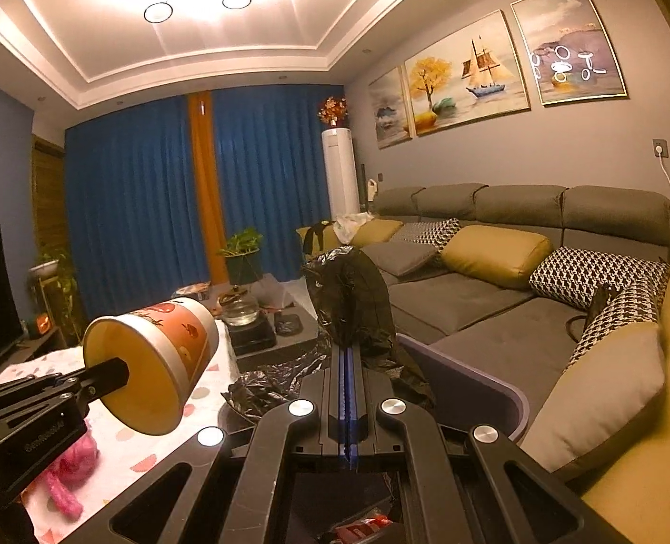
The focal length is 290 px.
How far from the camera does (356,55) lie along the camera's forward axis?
2513 millimetres

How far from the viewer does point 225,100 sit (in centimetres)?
287.3

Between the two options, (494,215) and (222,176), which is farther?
(222,176)

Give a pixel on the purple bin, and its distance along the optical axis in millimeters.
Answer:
(479, 389), 218 millimeters

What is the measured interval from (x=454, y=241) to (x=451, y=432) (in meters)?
1.767

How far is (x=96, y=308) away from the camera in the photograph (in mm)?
2593

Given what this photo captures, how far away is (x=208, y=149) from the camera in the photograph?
2.908 metres

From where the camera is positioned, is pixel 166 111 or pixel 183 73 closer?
pixel 183 73

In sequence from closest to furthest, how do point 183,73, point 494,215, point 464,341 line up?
point 464,341 → point 494,215 → point 183,73

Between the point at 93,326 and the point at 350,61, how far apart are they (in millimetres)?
3470

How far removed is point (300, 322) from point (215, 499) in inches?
44.28

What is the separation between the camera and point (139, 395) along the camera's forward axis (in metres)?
0.115

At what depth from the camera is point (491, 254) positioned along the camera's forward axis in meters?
1.382

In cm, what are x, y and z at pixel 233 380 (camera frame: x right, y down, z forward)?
(-15.8, 16.7, 41.4)

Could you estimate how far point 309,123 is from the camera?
330.0 centimetres

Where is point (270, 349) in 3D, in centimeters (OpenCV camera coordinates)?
(-23.0, 27.1, 100.3)

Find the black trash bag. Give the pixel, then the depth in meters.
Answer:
(351, 300), 0.125 meters

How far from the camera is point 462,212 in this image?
6.117 feet

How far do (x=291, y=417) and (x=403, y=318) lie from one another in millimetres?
1339
